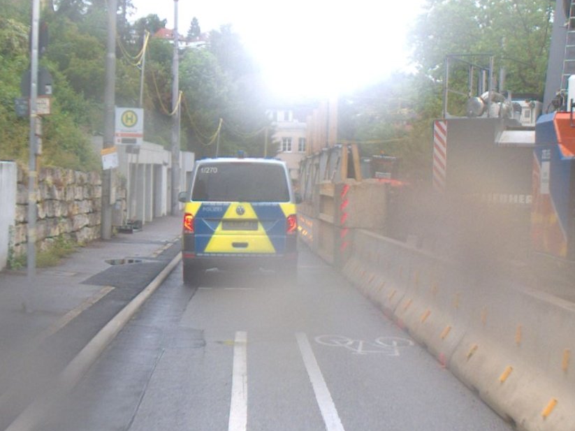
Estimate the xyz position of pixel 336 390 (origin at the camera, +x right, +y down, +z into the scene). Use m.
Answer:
(0.36, 1.24, 8.47)

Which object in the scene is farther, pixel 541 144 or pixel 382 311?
pixel 382 311

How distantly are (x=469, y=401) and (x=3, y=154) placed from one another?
479 inches

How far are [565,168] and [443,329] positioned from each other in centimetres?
226

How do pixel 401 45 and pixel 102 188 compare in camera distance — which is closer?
pixel 102 188

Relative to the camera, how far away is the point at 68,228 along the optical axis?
2375cm

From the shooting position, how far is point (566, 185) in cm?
918

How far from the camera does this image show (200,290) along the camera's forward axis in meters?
16.1

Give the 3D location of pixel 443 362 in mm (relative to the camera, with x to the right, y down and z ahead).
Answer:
(1344, 1217, 9933)

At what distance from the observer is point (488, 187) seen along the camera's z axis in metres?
19.4

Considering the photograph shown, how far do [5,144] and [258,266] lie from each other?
6.61 meters

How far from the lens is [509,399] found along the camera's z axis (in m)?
7.94

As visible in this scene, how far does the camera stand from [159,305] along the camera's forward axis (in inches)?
552

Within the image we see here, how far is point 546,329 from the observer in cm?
780

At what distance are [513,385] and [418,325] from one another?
3.83m

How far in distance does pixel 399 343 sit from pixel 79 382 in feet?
12.3

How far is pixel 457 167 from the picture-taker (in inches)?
773

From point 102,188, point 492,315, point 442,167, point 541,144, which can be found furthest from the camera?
point 102,188

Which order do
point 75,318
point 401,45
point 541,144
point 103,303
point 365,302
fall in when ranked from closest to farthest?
point 541,144
point 75,318
point 103,303
point 365,302
point 401,45

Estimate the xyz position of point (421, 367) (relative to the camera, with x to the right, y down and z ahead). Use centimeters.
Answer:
(113, 122, 971)

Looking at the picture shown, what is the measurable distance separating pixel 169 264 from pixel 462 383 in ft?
38.7

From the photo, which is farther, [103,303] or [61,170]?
[61,170]

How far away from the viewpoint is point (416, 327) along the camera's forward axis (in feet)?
39.6
